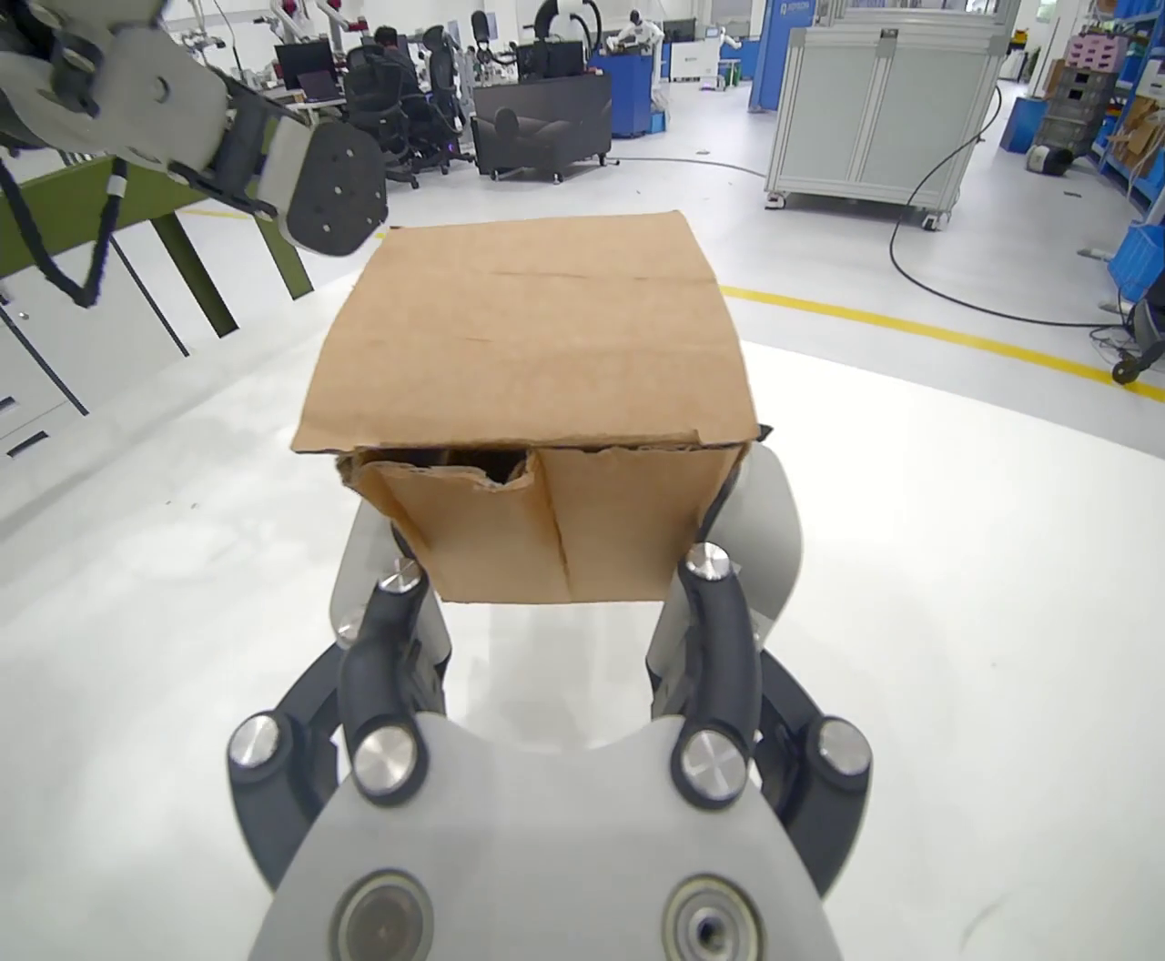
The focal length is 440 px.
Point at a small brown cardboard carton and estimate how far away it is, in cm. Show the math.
Pixel: (535, 395)
Endpoints: (300, 423), (751, 402)
Apparent size = sqrt((751 - 300)**2 + (423 - 402)**2) = 451 px
Real size ~ 7.8 cm
Depth = focal length * real size / apparent size = 440 * 7.8 / 451 = 7.6 cm
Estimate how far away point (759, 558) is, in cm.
9.0
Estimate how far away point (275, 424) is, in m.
0.338
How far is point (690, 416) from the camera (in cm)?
7.4
